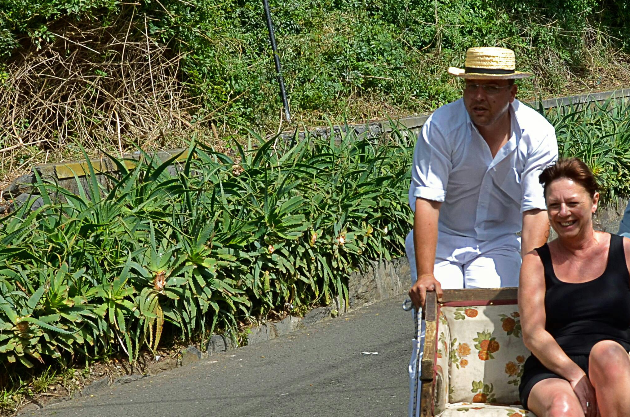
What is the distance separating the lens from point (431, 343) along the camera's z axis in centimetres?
514

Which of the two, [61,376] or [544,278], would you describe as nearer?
[544,278]

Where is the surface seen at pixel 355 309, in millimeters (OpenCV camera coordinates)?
(337, 848, 10567)

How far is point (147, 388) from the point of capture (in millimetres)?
8238

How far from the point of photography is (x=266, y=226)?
987 cm

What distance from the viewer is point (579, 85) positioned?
849 inches

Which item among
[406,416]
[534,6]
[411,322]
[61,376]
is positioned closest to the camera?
[406,416]

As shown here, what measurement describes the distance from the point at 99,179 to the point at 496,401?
6.24 meters

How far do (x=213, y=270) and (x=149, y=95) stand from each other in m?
4.67

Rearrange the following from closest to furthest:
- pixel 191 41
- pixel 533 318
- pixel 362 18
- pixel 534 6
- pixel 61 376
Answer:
pixel 533 318, pixel 61 376, pixel 191 41, pixel 362 18, pixel 534 6

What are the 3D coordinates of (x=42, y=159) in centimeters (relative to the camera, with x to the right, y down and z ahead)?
(-251, -45, 1206)

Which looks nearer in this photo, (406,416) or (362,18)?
(406,416)

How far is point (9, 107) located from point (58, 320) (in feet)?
15.8

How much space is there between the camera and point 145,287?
8.70m

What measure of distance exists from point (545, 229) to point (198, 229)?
433 centimetres

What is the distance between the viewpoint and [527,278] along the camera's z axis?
522 centimetres

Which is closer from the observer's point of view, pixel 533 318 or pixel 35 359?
pixel 533 318

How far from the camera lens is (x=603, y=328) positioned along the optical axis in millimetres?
5098

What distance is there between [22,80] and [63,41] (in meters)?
0.63

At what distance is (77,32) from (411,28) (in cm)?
682

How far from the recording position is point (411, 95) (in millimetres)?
16691

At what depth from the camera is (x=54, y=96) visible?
1275 cm

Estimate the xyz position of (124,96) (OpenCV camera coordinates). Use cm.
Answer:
(-193, -114, 1320)
